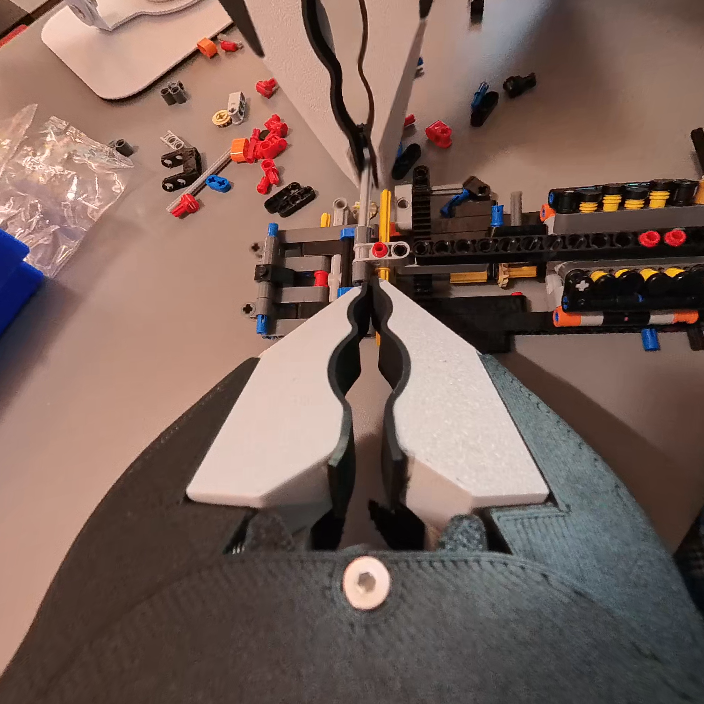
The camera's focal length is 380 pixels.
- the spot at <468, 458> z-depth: 0.071 m
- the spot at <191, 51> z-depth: 0.267 m
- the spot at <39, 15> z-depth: 0.347 m
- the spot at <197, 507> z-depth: 0.066 m
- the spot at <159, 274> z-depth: 0.212 m
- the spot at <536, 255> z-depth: 0.143 m
